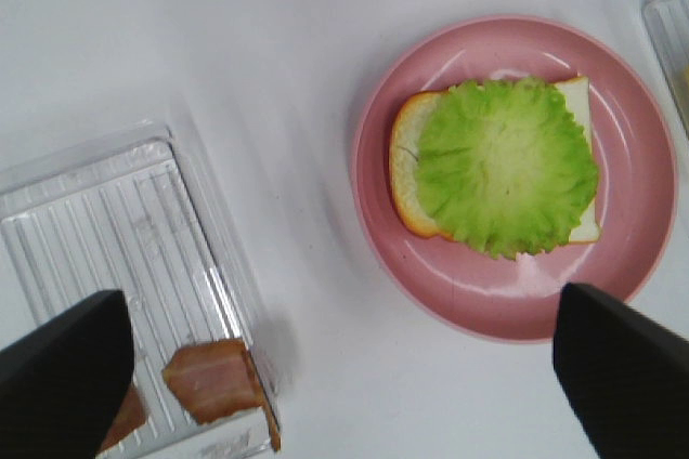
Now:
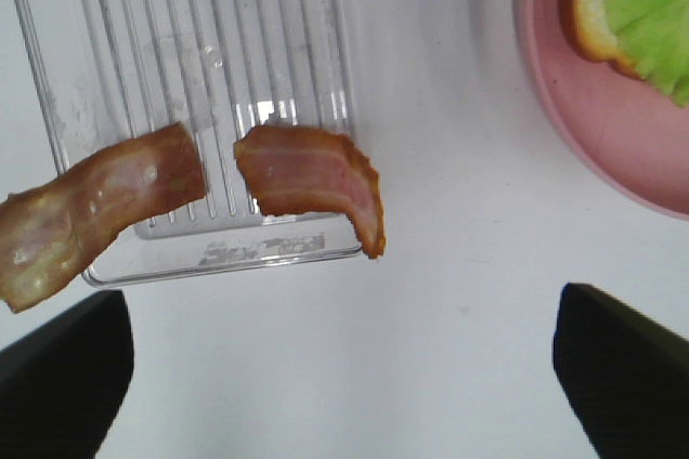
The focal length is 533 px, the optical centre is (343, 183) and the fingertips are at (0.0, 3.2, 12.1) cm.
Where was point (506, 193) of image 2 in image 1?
[396, 352]
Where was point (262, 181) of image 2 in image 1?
[192, 395]
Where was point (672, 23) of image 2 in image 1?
[469, 200]
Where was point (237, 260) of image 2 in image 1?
out of view
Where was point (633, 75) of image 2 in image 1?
[457, 242]
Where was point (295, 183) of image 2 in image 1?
[219, 390]
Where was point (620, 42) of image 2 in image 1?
[437, 222]
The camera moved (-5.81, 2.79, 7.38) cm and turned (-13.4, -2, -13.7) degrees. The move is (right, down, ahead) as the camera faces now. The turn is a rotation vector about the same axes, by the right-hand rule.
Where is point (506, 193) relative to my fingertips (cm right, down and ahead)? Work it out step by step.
Match in image 1: (396, 352)
Lens distortion: small
Without the rotation = (396, 352) rotated by (13.4, 2, 13.7) degrees = (387, 233)
Parallax in x = 387 - 506 = -119 px
Pixels from centre = 387 - 343 = 44 px
Depth = (focal length × move right - pixels from centre × move ahead) / parallax = (533 × (-5.81) - 44 × 7.38) / (-119) = (-3096.73 - 324.72) / (-119) = -3421.45 / (-119) = 28.8 cm
Right of the camera = (x - centre x) × depth / focal length = (506 - 343) × 28.8 / 533 = 8.8 cm
Down from the camera = (y - centre y) × depth / focal length = (193 - 183) × 28.8 / 533 = 0.5 cm
Offset = (right, down, depth) - fingertips = (8.8, 0.5, 28.8) - (0.0, 3.2, 12.1) = (8.8, -2.7, 16.7) cm
Between the fingers? no
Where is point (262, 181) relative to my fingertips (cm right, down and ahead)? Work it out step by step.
Match in image 1: (192, 395)
Lens distortion: small
Without the rotation = (192, 395) rotated by (13.4, 2, 13.7) degrees = (191, 224)
Parallax in x = 191 - 262 = -71 px
Pixels from centre = 191 - 343 = -152 px
Depth = (focal length × move right - pixels from centre × move ahead) / parallax = (533 × (-5.81) - (-152) × 7.38) / (-71) = (-3096.73 - (-1121.76)) / (-71) = -1974.97 / (-71) = 27.8 cm
Right of the camera = (x - centre x) × depth / focal length = (262 - 343) × 27.8 / 533 = -4.2 cm
Down from the camera = (y - centre y) × depth / focal length = (181 - 183) × 27.8 / 533 = -0.1 cm
Offset = (right, down, depth) - fingertips = (-4.2, -0.1, 27.8) - (0.0, 3.2, 12.1) = (-4.2, -3.3, 15.7) cm
Between the fingers? no
